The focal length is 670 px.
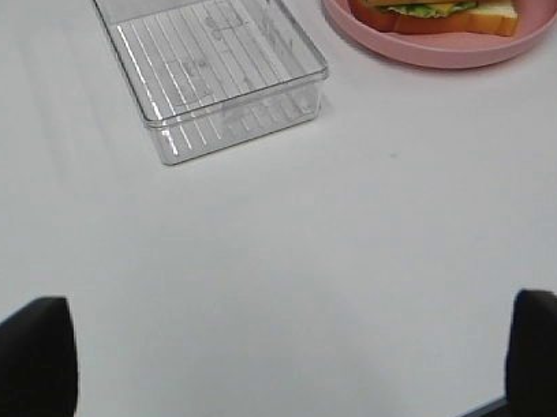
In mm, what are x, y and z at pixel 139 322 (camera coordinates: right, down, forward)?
(-80, 66, 399)

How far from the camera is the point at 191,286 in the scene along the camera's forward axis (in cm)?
41.3

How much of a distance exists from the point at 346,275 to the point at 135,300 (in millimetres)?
127

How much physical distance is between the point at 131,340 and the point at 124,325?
0.011 m

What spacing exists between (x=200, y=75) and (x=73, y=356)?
16.89 inches

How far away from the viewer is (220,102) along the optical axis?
0.445 meters

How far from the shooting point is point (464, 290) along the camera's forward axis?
408mm

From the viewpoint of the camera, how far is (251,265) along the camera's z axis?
422mm

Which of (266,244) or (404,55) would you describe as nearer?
(266,244)

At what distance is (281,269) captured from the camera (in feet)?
1.376

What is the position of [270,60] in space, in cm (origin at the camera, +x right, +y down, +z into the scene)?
(-0.6, -12.0, 53.8)

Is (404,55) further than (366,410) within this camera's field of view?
Yes

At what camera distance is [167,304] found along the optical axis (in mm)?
406

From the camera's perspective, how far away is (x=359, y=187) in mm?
458

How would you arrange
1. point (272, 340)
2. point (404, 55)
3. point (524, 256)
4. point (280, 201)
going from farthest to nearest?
point (404, 55) → point (280, 201) → point (524, 256) → point (272, 340)

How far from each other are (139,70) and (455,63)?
0.815 ft

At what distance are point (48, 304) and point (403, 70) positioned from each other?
1.498 feet

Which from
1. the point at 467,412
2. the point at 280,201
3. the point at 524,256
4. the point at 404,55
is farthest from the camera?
the point at 404,55

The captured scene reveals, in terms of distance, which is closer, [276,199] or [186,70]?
[276,199]

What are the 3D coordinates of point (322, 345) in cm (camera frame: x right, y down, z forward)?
(2.5, 7.8, 38.8)

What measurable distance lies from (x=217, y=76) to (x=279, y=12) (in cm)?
7.0

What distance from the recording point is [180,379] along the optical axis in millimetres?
378

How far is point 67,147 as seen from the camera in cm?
48.4
